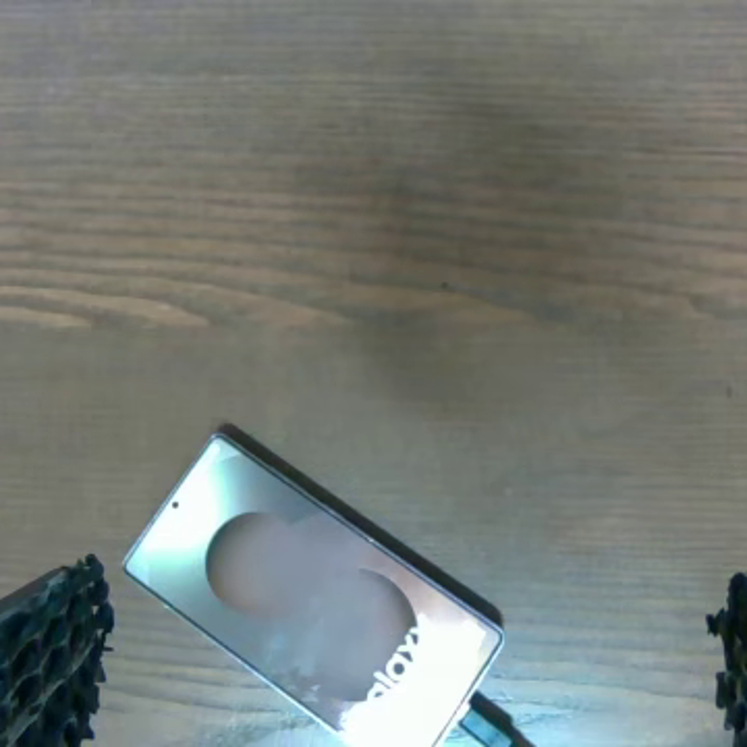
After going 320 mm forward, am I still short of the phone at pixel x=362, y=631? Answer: No
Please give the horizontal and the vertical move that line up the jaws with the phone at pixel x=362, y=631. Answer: Left: 30 mm; down: 161 mm
